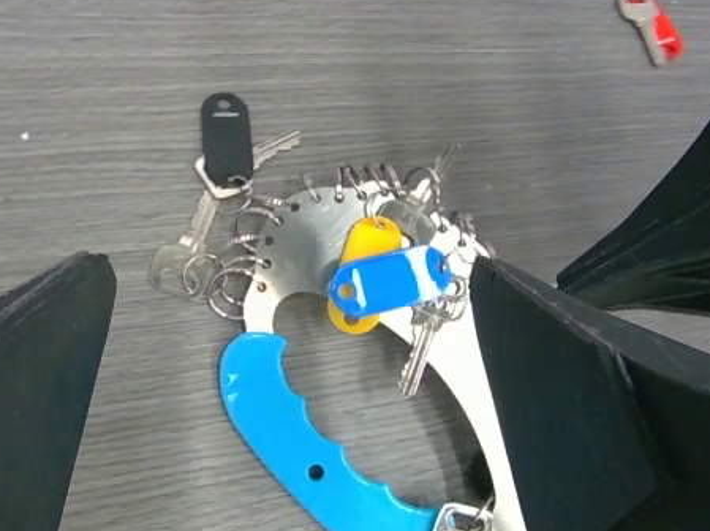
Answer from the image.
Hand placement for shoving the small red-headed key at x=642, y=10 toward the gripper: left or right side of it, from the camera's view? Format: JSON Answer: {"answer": "right"}
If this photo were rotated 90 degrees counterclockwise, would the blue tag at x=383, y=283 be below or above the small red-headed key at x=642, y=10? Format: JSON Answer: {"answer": "below"}
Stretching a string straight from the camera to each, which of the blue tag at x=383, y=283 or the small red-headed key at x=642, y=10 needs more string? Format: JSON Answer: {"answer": "the small red-headed key"}
